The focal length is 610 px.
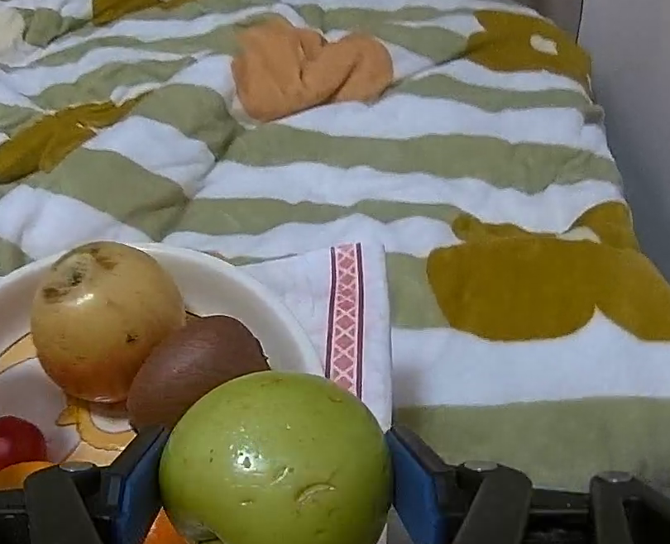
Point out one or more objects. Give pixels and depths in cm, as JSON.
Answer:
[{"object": "green apple", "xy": [275, 482], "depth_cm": 10.8}, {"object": "white cloth", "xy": [348, 288], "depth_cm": 33.9}, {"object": "green-striped floral quilt", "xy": [183, 114], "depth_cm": 69.3}]

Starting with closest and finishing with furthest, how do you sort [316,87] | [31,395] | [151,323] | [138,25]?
[151,323] → [31,395] → [316,87] → [138,25]

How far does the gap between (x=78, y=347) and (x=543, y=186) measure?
1.860 feet

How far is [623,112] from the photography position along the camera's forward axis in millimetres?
976

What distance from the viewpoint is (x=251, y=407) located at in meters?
0.12

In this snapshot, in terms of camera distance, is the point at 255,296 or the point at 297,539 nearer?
the point at 297,539

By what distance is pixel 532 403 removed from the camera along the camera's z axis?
41.4cm

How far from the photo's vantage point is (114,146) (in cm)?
63.9

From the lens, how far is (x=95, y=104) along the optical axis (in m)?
0.78

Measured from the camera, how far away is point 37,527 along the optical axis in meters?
0.07

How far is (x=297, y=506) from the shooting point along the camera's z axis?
0.351ft

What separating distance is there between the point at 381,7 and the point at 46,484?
3.360 feet

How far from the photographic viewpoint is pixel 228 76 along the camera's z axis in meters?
0.74

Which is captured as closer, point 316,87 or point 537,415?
point 537,415

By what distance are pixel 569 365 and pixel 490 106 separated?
45.2cm

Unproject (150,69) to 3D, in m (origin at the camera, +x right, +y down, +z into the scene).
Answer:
(-0.255, -0.288, 0.812)

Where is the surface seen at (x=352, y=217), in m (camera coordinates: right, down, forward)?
(0.017, -0.051, 0.585)

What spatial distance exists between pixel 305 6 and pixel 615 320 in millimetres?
767
